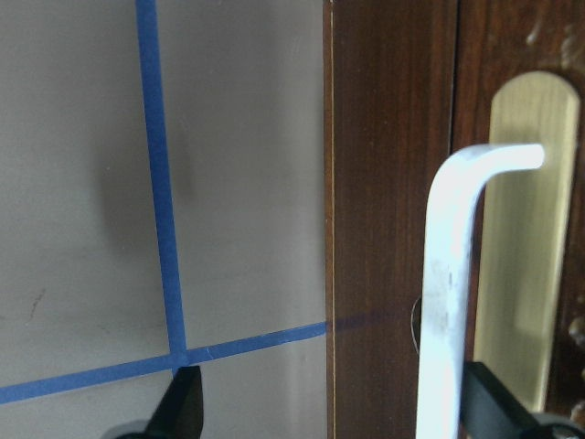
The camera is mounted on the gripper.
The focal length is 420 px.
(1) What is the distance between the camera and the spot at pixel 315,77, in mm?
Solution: 260 mm
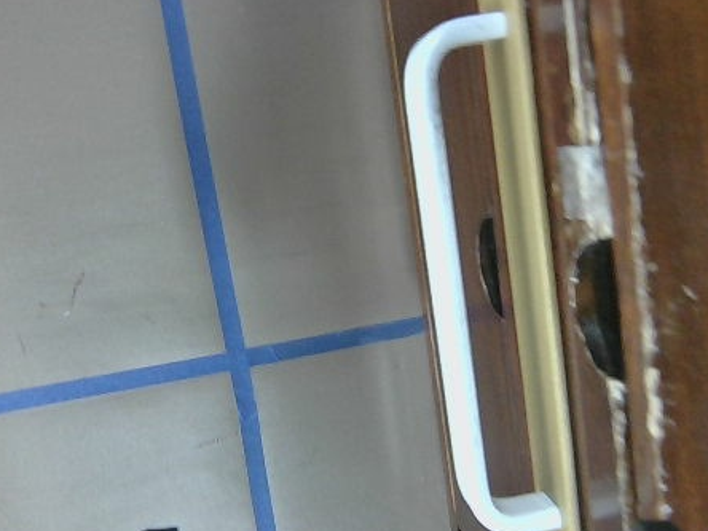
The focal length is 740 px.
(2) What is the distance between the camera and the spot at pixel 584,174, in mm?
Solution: 195 mm
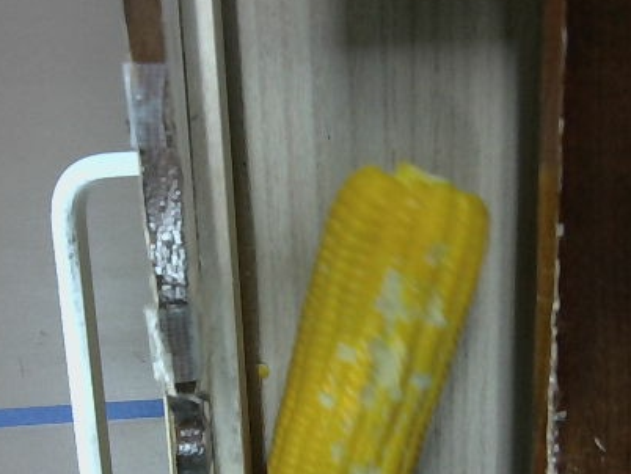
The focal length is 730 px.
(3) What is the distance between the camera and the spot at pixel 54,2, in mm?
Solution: 360 mm
